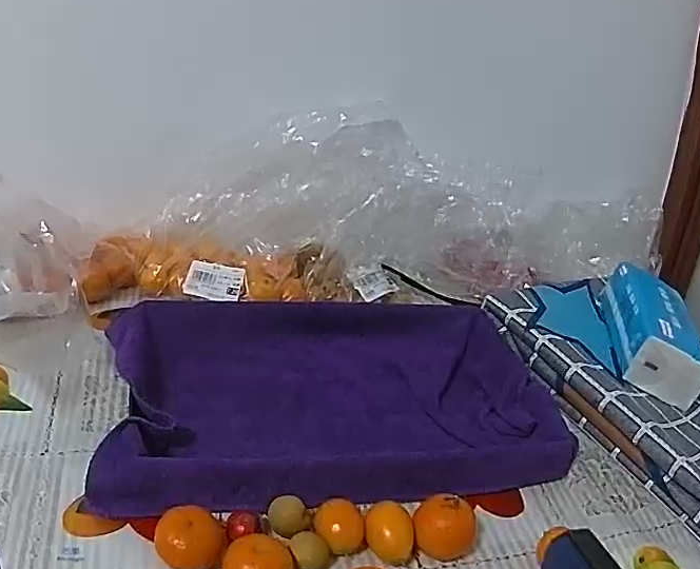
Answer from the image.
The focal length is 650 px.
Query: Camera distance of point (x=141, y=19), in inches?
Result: Somewhere near 23.6 in.
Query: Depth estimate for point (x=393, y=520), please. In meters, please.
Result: Roughly 0.388 m.
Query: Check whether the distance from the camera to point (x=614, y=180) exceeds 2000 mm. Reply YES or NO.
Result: NO
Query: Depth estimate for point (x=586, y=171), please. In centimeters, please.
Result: It's roughly 81.4 cm from the lens.
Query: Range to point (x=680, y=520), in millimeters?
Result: It's roughly 452 mm from the lens.
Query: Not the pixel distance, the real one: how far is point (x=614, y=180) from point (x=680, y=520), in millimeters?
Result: About 509 mm, straight-line.
